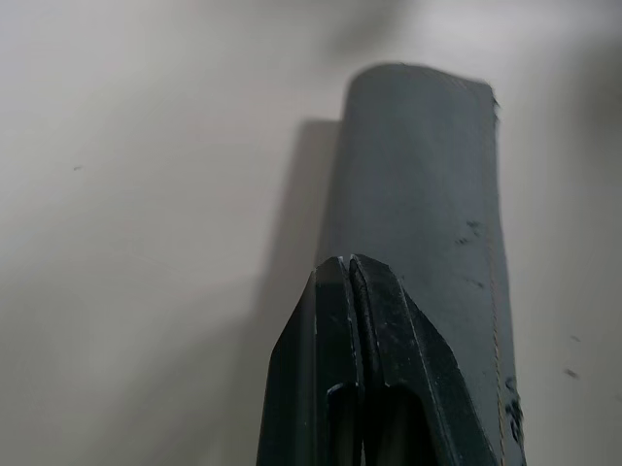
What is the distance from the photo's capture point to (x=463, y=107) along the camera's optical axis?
0.447 feet

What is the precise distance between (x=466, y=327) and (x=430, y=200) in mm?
38

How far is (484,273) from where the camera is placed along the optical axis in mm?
105

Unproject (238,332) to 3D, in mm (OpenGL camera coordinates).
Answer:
(-22, -31, -119)

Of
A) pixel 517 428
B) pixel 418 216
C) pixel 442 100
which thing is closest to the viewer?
pixel 517 428

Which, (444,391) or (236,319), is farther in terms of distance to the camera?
(236,319)

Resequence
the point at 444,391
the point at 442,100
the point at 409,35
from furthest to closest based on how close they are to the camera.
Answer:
the point at 409,35
the point at 442,100
the point at 444,391

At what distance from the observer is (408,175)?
117mm

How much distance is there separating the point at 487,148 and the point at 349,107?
0.050 m

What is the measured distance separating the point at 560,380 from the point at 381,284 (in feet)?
0.290

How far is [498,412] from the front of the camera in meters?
0.089

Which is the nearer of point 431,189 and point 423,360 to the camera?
point 423,360

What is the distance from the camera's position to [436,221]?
11.0cm

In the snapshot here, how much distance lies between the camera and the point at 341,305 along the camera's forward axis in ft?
0.233

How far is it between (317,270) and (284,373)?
0.028 meters

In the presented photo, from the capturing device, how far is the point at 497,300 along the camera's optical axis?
103 millimetres

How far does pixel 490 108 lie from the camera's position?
14.2cm

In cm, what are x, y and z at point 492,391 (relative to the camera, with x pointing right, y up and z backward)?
(4.3, -3.8, -9.0)

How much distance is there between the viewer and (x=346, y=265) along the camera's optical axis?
0.342ft

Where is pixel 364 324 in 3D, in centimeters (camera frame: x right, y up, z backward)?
(0.9, -1.6, -6.6)

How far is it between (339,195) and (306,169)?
3.7 cm

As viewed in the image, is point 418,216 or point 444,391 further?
point 418,216
